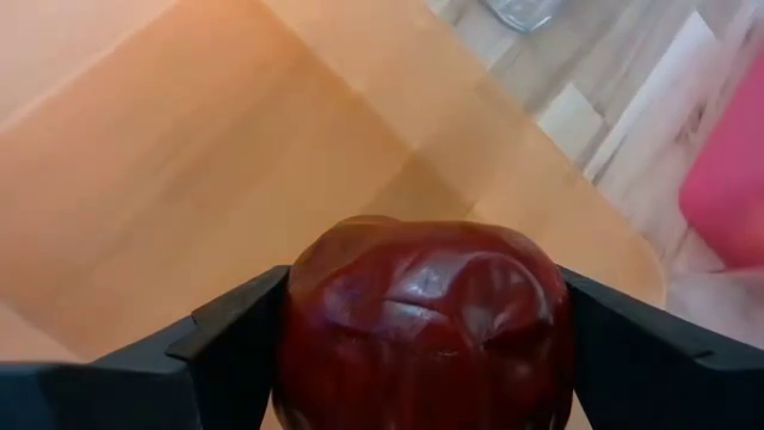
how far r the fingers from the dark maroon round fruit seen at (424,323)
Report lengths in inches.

1.5

